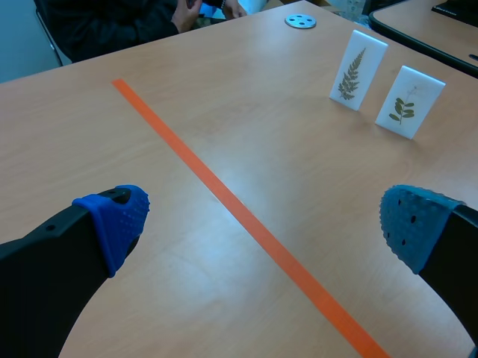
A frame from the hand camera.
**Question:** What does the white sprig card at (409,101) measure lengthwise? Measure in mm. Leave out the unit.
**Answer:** 93

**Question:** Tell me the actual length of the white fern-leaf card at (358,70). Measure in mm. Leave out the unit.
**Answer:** 111

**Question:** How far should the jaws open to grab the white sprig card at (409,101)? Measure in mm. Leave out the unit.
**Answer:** 62

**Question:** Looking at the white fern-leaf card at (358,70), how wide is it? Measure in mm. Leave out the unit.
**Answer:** 55

